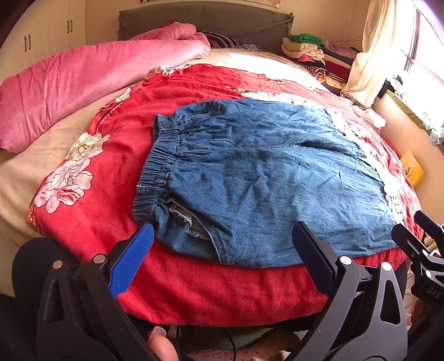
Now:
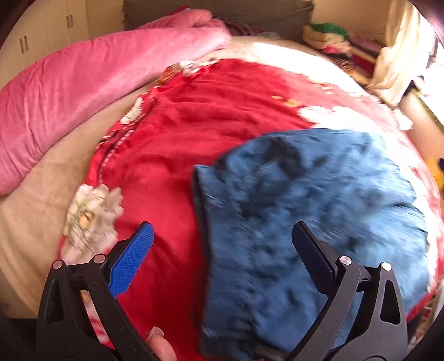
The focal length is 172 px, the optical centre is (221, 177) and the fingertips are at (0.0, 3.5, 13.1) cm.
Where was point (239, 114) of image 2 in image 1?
[191, 93]
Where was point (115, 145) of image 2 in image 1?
[110, 111]
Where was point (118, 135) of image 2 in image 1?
[113, 106]
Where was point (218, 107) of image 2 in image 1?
[179, 89]
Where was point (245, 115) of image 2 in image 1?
[195, 93]
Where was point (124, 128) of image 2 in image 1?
[117, 102]
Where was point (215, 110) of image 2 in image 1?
[176, 91]
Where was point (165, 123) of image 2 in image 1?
[143, 99]
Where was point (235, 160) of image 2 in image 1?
[180, 111]
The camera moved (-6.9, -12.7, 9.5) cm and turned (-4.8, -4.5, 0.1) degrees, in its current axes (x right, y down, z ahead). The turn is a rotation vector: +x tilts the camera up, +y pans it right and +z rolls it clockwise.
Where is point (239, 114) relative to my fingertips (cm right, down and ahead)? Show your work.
In image 1: (191, 93)
Lens distortion: too large to triangulate
Depth ≈ 25.1 cm
Right of the camera ≈ 2.7 cm
Down from the camera ≈ -9.7 cm
Offset = (right, down, depth) - fingertips = (2.7, -9.7, 25.1) - (0.0, 3.5, 13.1) = (2.7, -13.2, 12.0) cm
Is that point where the fingertips would close? no
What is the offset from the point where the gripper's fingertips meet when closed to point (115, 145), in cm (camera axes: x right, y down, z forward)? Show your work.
In image 1: (110, 111)
Lens distortion: too large to triangulate
Depth ≈ 22.0 cm
Right of the camera ≈ -16.0 cm
Down from the camera ≈ -4.8 cm
Offset = (right, down, depth) - fingertips = (-16.0, -4.8, 22.0) - (0.0, 3.5, 13.1) = (-16.0, -8.3, 8.9) cm
Is that point where the fingertips would close? no
